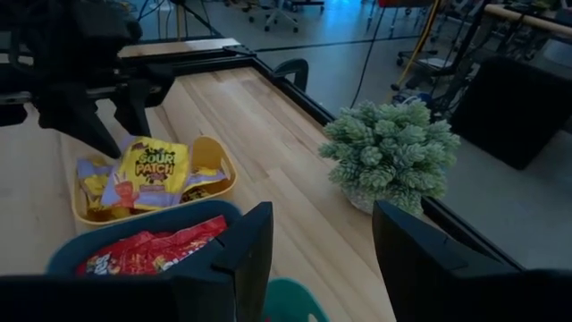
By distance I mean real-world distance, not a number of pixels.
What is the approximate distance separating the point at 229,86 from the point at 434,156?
1.409 ft

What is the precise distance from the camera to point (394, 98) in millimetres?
2590

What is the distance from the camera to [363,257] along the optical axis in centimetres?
33.4

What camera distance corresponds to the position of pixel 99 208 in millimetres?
275

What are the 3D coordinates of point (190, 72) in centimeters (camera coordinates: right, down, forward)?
(-20.5, -19.2, 61.3)

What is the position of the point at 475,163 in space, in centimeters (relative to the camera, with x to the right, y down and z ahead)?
(126.7, 0.1, 195.3)

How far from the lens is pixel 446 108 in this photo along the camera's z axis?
252.8 cm

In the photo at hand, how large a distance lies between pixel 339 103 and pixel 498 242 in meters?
1.480

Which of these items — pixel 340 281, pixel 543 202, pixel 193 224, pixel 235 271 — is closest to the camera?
pixel 235 271

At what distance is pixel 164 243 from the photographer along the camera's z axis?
0.811 ft

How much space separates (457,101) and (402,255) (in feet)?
9.892

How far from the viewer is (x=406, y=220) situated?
8.5cm

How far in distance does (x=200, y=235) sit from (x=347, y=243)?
17.3 cm

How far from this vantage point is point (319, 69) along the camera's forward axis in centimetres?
293.1

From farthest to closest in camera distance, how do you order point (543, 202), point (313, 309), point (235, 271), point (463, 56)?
point (463, 56), point (543, 202), point (313, 309), point (235, 271)

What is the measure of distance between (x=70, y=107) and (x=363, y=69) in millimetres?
3087

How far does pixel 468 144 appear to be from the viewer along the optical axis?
7.003 feet

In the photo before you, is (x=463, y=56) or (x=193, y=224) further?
(x=463, y=56)

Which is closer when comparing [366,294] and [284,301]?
[284,301]

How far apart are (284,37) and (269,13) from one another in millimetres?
851

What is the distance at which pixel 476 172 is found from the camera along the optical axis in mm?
1884

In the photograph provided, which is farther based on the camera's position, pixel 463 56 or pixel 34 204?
pixel 463 56

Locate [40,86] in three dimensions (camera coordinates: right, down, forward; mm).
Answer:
(-220, -68, 256)
